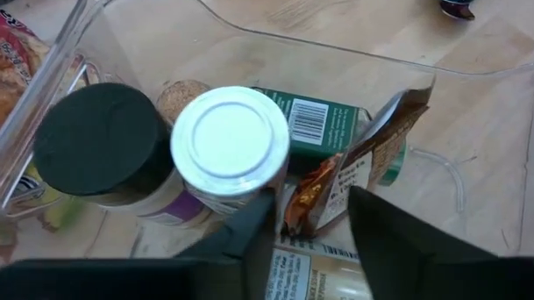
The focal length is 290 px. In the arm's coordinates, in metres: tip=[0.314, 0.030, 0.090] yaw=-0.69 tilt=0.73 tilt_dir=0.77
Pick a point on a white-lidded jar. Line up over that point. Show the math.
White-lidded jar: pixel (230, 141)
Going straight down, the gripper lands at: (298, 207)
Gap right in the image ≈ -0.032 m
Gap up in the image ≈ 0.019 m
Image right, in the arm's axes = (cos(yaw), sin(yaw)) = (cos(-0.69), sin(-0.69)) = (0.771, -0.637)
Image up, in the arm's axes = (-sin(yaw), cos(yaw)) = (0.637, 0.771)
Move = gap right * image right + gap up * image up = -0.032 * (0.771, -0.637) + 0.019 * (0.637, 0.771) = (-0.013, 0.035) m
Goal = tip + move = (0.314, 0.030) + (-0.013, 0.035) = (0.301, 0.065) m
Length of the move = sqrt((-0.013)^2 + 0.035^2) = 0.037 m
Lined up to begin with (within 0.02 m)? 0.037 >= 0.02, so no
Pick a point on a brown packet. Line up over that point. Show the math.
Brown packet: pixel (350, 177)
Going straight down, the gripper lands at: (298, 207)
Gap right in the image ≈ 0.021 m
Gap up in the image ≈ 0.011 m
Image right, in the arm's axes = (cos(yaw), sin(yaw)) = (cos(-0.69), sin(-0.69)) = (0.771, -0.637)
Image up, in the arm's axes = (-sin(yaw), cos(yaw)) = (0.637, 0.771)
Move = gap right * image right + gap up * image up = 0.021 * (0.771, -0.637) + 0.011 * (0.637, 0.771) = (0.023, -0.005) m
Goal = tip + move = (0.314, 0.030) + (0.023, -0.005) = (0.337, 0.025) m
Length of the move = sqrt(0.023^2 + (-0.005)^2) = 0.024 m
Lined up to begin with (within 0.02 m)? 0.024 >= 0.02, so no
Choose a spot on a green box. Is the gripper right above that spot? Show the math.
Green box: pixel (320, 127)
Going straight down, the gripper lands at: (298, 207)
Gap right in the image ≈ 0.019 m
Gap up in the image ≈ 0.056 m
Image right, in the arm's axes = (cos(yaw), sin(yaw)) = (cos(-0.69), sin(-0.69)) = (0.771, -0.637)
Image up, in the arm's axes = (-sin(yaw), cos(yaw)) = (0.637, 0.771)
Move = gap right * image right + gap up * image up = 0.019 * (0.771, -0.637) + 0.056 * (0.637, 0.771) = (0.050, 0.031) m
Goal = tip + move = (0.314, 0.030) + (0.050, 0.031) = (0.364, 0.061) m
Length of the move = sqrt(0.050^2 + 0.031^2) = 0.059 m
Lined up (within 0.02 m)? 0.059 >= 0.02, so no
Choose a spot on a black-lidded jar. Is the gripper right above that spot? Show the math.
Black-lidded jar: pixel (103, 141)
Going straight down, the gripper lands at: (298, 207)
Gap right in the image ≈ -0.077 m
Gap up in the image ≈ 0.018 m
Image right, in the arm's axes = (cos(yaw), sin(yaw)) = (cos(-0.69), sin(-0.69)) = (0.771, -0.637)
Image up, in the arm's axes = (-sin(yaw), cos(yaw)) = (0.637, 0.771)
Move = gap right * image right + gap up * image up = -0.077 * (0.771, -0.637) + 0.018 * (0.637, 0.771) = (-0.048, 0.063) m
Goal = tip + move = (0.314, 0.030) + (-0.048, 0.063) = (0.266, 0.093) m
Length of the move = sqrt((-0.048)^2 + 0.063^2) = 0.079 m
Lined up (within 0.02 m)? 0.079 >= 0.02, so no
